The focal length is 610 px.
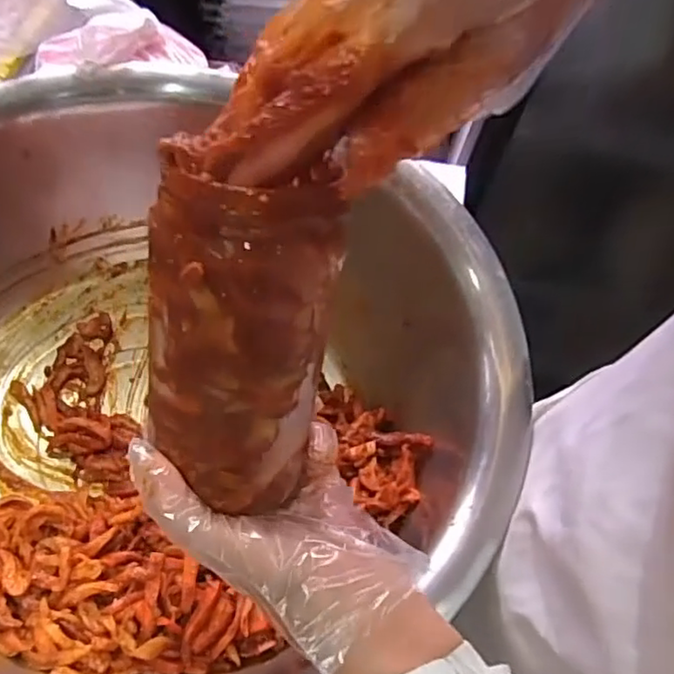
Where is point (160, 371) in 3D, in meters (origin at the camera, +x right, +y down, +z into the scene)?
(-0.083, 0.017, 0.278)

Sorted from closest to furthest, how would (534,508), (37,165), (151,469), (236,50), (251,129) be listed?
(251,129), (151,469), (534,508), (37,165), (236,50)

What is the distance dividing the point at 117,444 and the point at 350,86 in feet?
1.514

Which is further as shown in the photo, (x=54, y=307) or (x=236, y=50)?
(x=236, y=50)

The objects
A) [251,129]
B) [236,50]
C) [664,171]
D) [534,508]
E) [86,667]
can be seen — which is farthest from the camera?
[236,50]

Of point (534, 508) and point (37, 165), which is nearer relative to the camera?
point (534, 508)

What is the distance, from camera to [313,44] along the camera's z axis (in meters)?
0.228

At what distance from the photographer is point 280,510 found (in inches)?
12.64

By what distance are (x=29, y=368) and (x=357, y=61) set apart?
21.70 inches

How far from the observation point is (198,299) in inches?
9.78

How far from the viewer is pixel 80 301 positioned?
2.258ft

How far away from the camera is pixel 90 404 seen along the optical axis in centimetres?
62.0

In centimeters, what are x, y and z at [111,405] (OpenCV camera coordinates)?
(-24.4, 7.4, 62.6)

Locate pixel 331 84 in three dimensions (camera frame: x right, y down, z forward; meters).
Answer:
(-0.005, -0.081, 0.224)

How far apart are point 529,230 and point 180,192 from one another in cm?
96.8

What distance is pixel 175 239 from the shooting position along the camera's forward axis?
9.60 inches

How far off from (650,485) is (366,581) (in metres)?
0.137

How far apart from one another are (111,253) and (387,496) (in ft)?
1.427

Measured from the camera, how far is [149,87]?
633 millimetres

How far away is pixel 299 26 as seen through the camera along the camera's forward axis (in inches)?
9.14

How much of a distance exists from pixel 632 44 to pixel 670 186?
256 mm

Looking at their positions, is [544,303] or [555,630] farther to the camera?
[544,303]

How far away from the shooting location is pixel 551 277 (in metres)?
1.220
